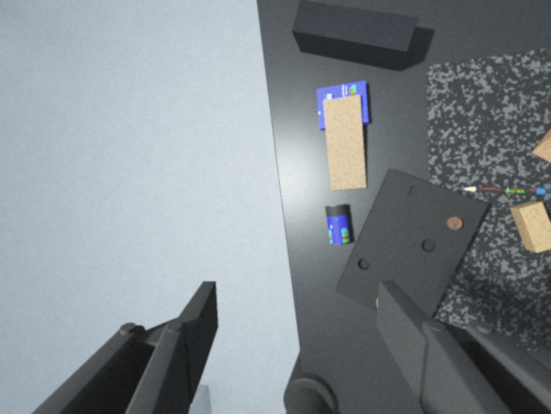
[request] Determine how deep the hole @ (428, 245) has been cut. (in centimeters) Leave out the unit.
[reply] 1.0
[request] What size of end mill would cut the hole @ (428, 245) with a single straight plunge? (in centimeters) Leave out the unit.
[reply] 2.0
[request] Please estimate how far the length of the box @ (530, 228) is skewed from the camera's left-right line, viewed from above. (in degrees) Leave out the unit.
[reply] 70
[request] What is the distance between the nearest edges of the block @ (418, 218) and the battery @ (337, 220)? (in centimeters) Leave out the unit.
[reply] 1.0
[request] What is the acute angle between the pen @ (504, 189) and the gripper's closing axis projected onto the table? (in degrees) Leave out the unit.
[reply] 3
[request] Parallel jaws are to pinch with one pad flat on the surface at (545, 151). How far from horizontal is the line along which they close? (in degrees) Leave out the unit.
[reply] 49
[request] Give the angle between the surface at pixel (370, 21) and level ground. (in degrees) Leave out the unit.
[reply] 0
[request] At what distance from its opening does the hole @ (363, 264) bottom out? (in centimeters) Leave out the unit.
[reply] 1.1
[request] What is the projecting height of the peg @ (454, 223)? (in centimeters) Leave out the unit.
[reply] 1.0
